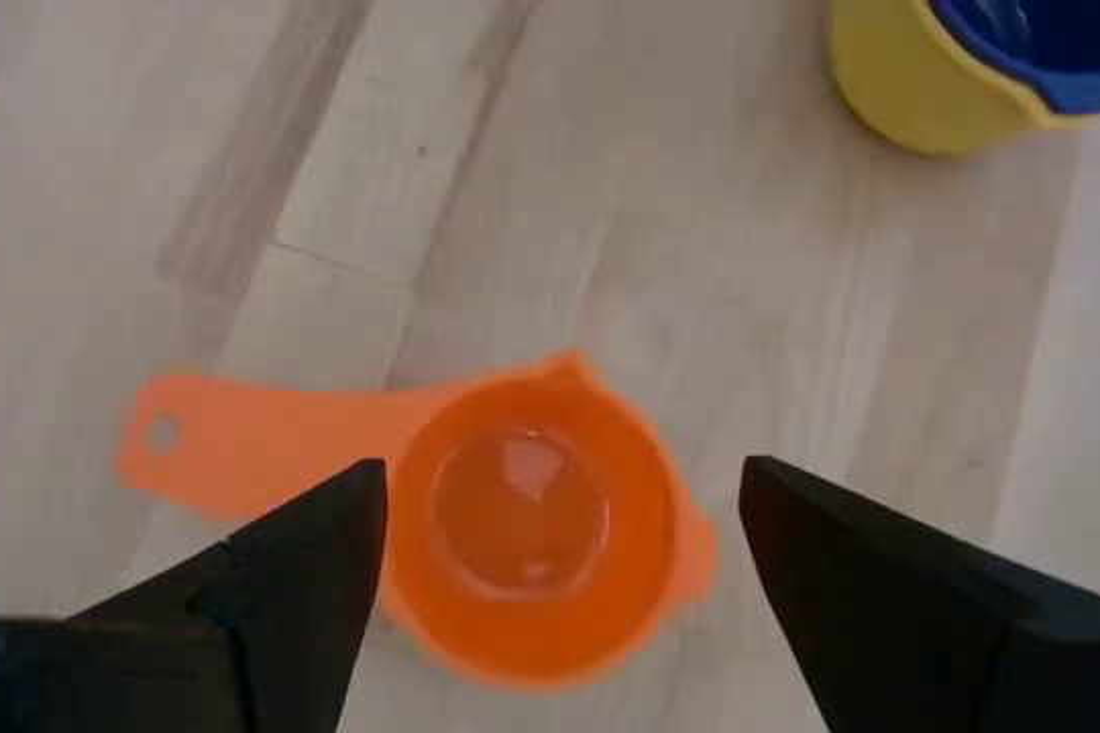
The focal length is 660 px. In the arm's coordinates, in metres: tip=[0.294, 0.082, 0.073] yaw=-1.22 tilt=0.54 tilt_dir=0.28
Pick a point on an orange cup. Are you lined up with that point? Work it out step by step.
Orange cup: pixel (536, 518)
Going straight down, the gripper lands at: (525, 486)
Error right in the picture ≈ 0.002 m
Error up in the picture ≈ -0.008 m
Picture right, in the arm's axes = (cos(yaw), sin(yaw)) = (cos(-1.22), sin(-1.22)) = (0.344, -0.939)
Picture up, in the arm's axes = (-sin(yaw), cos(yaw)) = (0.939, 0.344)
Move = error right * picture right + error up * picture up = 0.002 * (0.344, -0.939) + (-0.008) * (0.939, 0.344) = (-0.007, -0.005) m
New position = tip + move = (0.294, 0.082) + (-0.007, -0.005) = (0.287, 0.077) m
Distance to move = sqrt((-0.007)^2 + (-0.005)^2) = 0.009 m
Lined up (within 0.02 m)? 0.009 < 0.02, so yes
